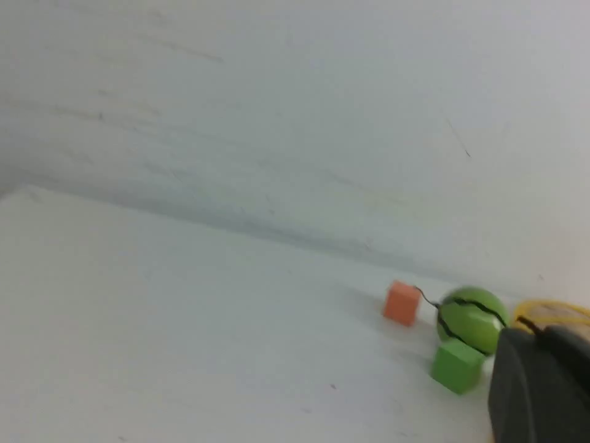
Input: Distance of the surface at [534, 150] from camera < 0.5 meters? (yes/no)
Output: No
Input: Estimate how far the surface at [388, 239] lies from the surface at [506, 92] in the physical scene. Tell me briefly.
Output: Around 0.255 meters.
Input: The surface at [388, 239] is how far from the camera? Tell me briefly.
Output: Depth: 0.807 meters.
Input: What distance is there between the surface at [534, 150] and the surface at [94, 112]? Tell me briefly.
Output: My estimate is 0.602 meters.
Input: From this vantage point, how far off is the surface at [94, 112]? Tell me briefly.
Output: It's roughly 0.779 meters from the lens.
